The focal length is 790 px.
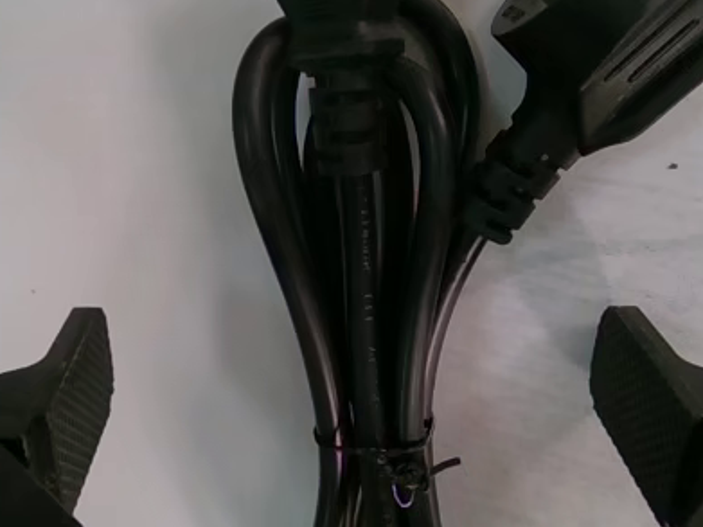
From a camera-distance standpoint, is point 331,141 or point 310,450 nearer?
point 331,141

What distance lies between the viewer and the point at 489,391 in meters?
0.173

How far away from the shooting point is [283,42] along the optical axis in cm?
13.2

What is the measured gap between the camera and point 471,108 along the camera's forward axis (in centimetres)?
14.3

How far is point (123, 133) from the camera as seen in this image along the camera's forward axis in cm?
17.9

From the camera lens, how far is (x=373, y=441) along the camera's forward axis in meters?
0.148

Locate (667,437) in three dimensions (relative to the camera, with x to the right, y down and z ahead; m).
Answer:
(0.051, 0.028, 0.128)

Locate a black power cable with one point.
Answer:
(371, 294)

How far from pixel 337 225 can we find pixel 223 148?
1.80 inches

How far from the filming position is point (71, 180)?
187 millimetres

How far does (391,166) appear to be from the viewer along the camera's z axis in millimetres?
138

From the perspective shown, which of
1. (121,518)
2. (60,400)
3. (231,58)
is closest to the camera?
(60,400)

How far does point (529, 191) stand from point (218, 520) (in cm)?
12.5

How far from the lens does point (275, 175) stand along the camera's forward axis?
0.456 ft

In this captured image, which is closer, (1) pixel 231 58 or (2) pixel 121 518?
(1) pixel 231 58

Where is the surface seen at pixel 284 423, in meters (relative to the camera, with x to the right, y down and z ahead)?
(-0.017, 0.039, 0.191)
